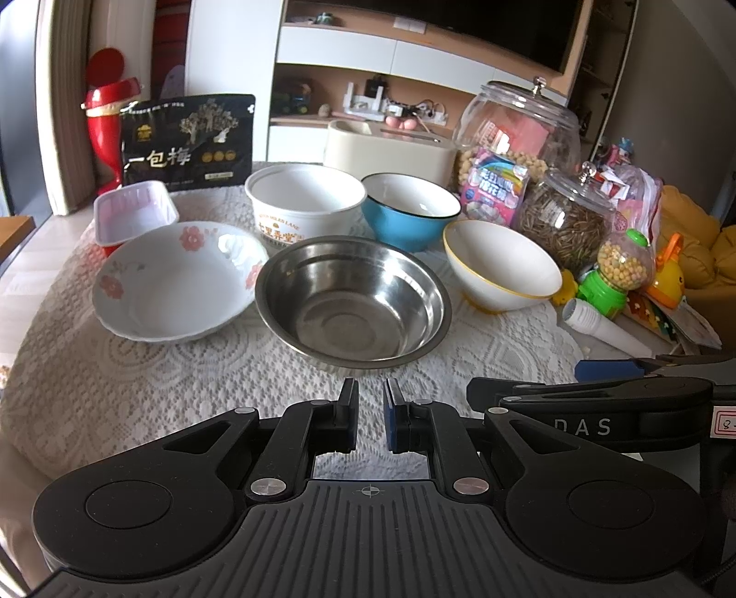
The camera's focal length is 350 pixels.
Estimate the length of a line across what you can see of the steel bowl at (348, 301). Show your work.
Real span ≈ 16.5 cm
Edges: (256, 286), (450, 320)
Span in pixels = √((450 − 256)² + (320 − 286)²) = 197 px
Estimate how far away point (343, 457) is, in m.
0.236
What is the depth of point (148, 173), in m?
0.443
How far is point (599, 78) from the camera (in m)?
1.550
